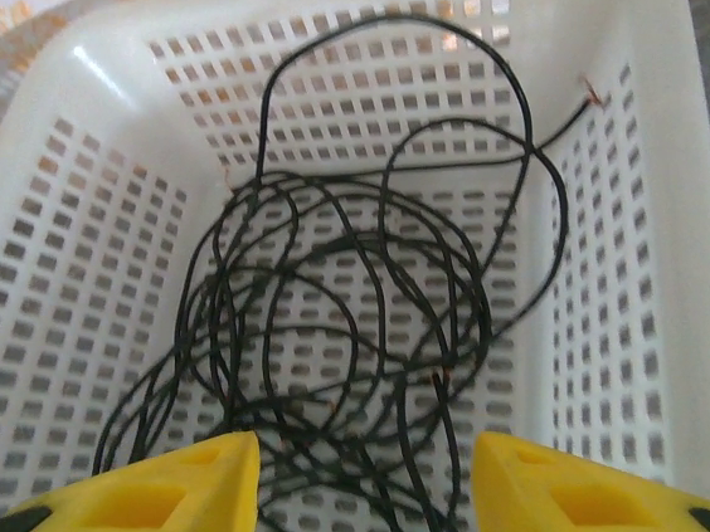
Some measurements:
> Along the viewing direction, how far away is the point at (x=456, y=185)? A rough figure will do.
245 mm
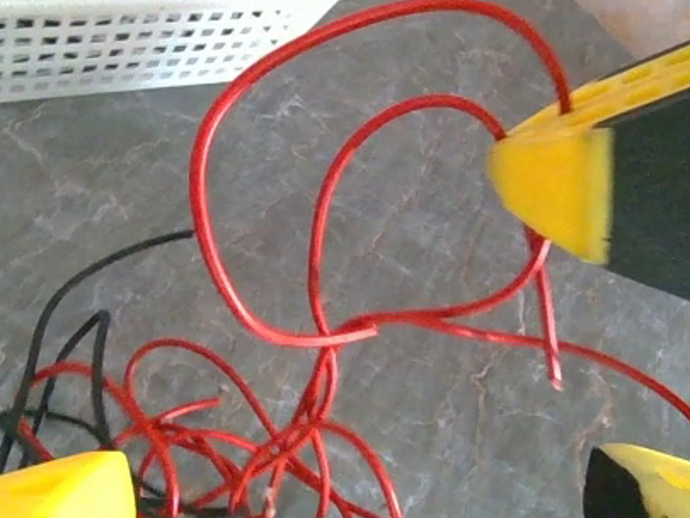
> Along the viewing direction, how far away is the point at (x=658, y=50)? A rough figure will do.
635 mm
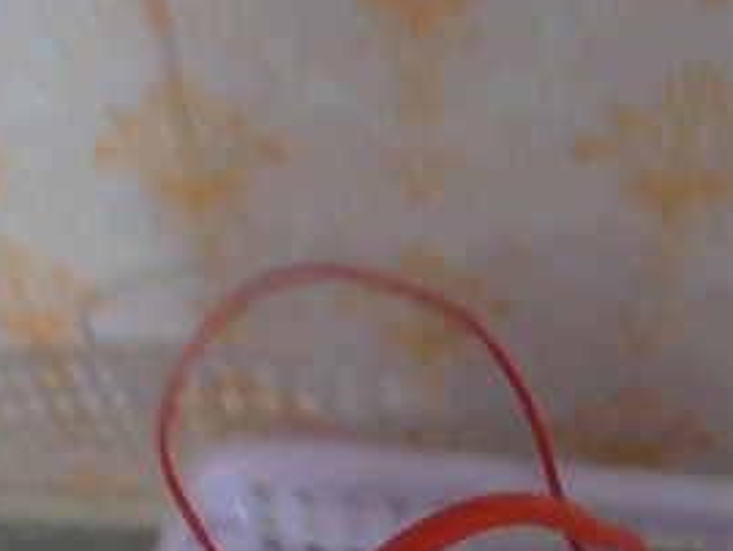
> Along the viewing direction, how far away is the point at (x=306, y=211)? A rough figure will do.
337 mm
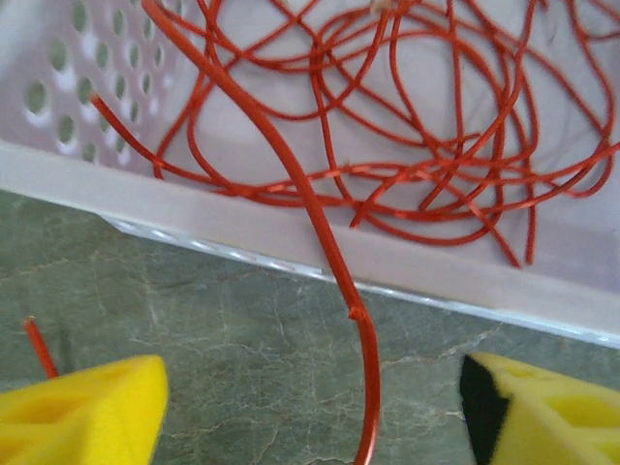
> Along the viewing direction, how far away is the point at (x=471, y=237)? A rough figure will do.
175 mm
